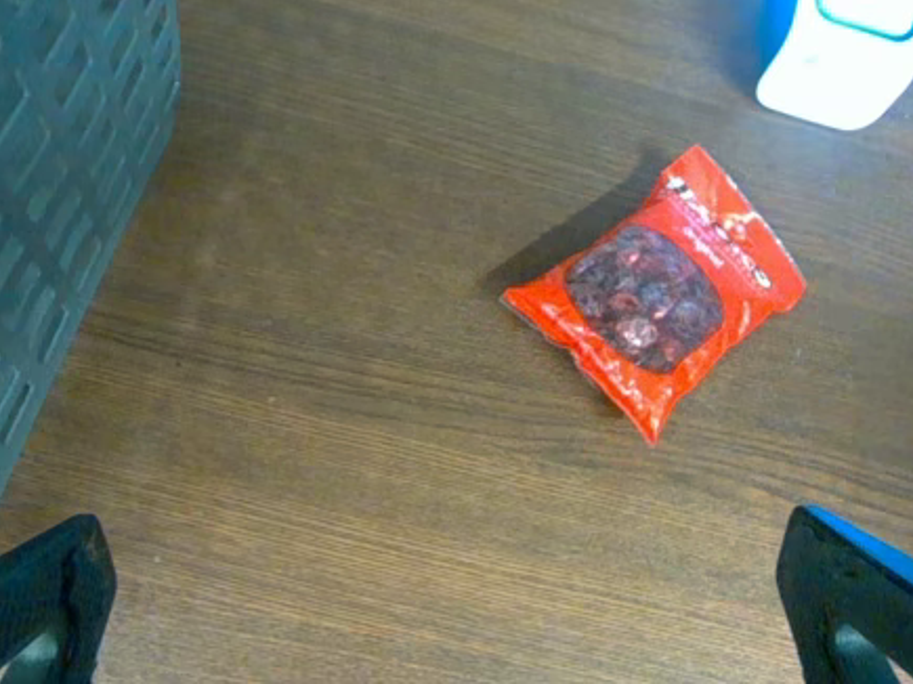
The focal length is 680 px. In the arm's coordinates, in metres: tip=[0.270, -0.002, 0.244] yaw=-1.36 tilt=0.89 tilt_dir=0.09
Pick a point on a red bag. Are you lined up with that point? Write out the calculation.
Red bag: pixel (651, 303)
Where the gripper would land if lowered vertically: (368, 596)
Gap right in the image ≈ 0.148 m
Gap up in the image ≈ 0.152 m
Image right, in the arm's axes = (cos(yaw), sin(yaw)) = (cos(-1.36), sin(-1.36)) = (0.209, -0.978)
Image up, in the arm's axes = (-sin(yaw), cos(yaw)) = (0.978, 0.209)
Move = gap right × image right + gap up × image up = 0.148 × (0.209, -0.978) + 0.152 × (0.978, 0.209) = (0.180, -0.113) m
Target = tip + move = (0.270, -0.002) + (0.180, -0.113) = (0.450, -0.115) m
Distance to move = √(0.180² + (-0.113)²) = 0.213 m
Lined up (within 0.02 m)? 0.213 ≥ 0.02, so no
